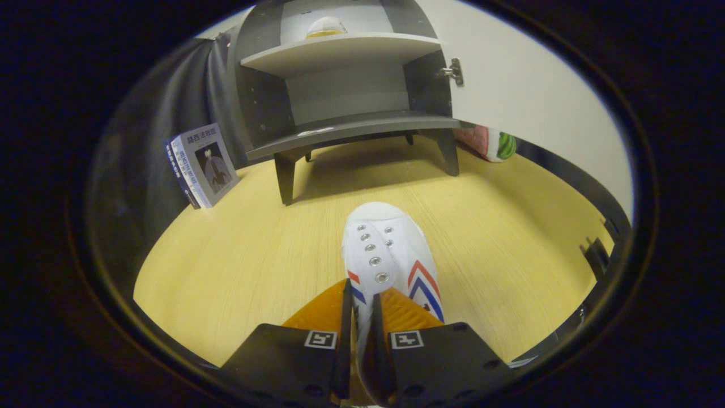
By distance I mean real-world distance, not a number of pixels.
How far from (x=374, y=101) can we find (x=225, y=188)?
0.519 metres

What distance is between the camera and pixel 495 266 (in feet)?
0.572

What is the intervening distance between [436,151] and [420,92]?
7.57 inches

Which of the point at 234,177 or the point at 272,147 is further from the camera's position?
the point at 234,177

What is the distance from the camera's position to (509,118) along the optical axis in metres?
0.136

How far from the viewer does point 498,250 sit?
191 millimetres

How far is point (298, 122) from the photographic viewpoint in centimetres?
43.1

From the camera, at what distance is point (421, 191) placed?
31.4 cm

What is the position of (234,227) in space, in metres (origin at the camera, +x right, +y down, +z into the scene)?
(-0.259, 0.036, 0.295)

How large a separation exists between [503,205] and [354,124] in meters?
0.293

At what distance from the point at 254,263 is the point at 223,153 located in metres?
0.436

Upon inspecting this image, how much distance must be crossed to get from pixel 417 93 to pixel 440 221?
35.9 centimetres

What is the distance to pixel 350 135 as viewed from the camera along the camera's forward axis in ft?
0.798

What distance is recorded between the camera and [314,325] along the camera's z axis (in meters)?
0.080

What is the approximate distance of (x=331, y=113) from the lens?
433 millimetres

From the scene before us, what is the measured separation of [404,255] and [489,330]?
132mm

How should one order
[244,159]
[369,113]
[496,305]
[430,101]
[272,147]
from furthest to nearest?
[244,159] → [369,113] → [430,101] → [272,147] → [496,305]

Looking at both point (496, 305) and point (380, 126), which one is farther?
point (380, 126)

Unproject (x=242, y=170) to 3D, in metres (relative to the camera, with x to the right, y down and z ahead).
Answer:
(-0.479, -0.179, 0.582)

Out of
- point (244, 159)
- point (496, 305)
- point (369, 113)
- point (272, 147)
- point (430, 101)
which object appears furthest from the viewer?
point (244, 159)

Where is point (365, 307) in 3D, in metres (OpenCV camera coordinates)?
(-0.001, 0.079, 0.116)

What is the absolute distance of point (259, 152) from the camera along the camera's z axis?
23.6 centimetres

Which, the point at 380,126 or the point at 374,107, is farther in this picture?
the point at 374,107
